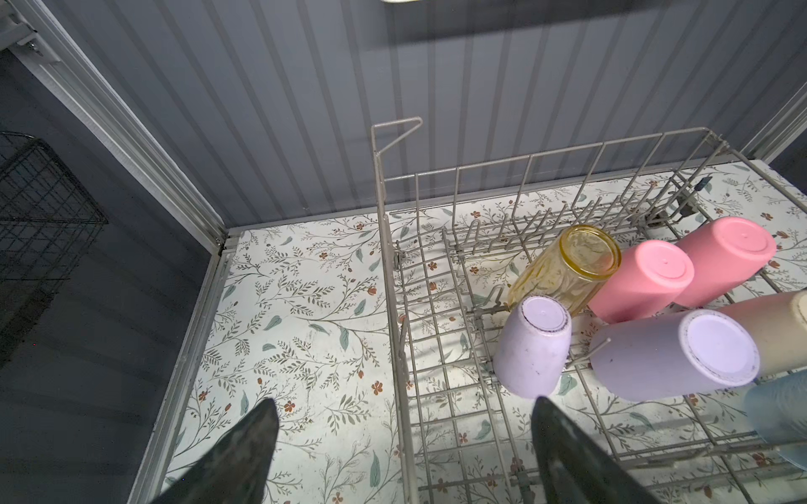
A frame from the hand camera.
Which half of the photo could you skip when looking for the lilac cup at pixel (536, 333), right or left?
[1] right
[2] left
Answer: 2
If this photo were printed on thin paper and viewed from the printed side, on which side would the lilac cup be: left or right?
[1] right
[2] left
Answer: 1
